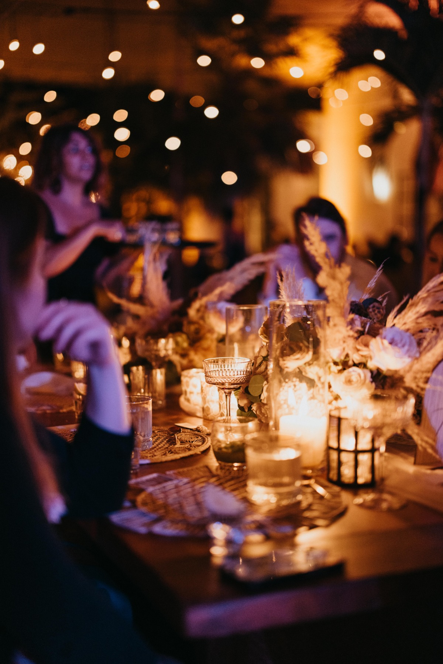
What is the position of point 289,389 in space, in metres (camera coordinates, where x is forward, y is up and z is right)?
(1.17, -0.11, 0.13)

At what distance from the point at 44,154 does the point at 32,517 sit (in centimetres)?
223

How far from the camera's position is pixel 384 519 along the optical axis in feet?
3.05

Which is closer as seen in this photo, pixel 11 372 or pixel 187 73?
pixel 11 372

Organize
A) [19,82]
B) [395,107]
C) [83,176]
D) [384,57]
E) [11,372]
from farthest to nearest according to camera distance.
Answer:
[19,82] → [395,107] → [384,57] → [83,176] → [11,372]

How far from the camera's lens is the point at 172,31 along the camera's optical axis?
6.05 metres

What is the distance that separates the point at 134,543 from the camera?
86 centimetres

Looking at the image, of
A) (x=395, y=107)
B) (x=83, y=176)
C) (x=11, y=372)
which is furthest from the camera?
(x=395, y=107)

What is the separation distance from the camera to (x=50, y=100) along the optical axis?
16.6 feet

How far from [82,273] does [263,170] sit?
14.3 ft

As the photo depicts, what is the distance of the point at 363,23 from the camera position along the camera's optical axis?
3.50 m

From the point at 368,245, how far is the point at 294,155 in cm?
129

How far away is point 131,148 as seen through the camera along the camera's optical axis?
6328mm

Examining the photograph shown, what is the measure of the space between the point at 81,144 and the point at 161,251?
84 cm

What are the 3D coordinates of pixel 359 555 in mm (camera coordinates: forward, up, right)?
(811, -290, 179)

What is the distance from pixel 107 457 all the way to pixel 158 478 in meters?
0.16

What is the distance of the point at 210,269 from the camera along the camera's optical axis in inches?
272

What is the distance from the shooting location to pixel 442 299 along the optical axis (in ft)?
3.65

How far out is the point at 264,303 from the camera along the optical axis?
270 cm

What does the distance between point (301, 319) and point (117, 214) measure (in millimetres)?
5877

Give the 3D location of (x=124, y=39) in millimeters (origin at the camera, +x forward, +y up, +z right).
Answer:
(6172, 2885, -960)

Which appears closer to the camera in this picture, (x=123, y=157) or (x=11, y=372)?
(x=11, y=372)

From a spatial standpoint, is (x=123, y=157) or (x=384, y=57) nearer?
(x=384, y=57)
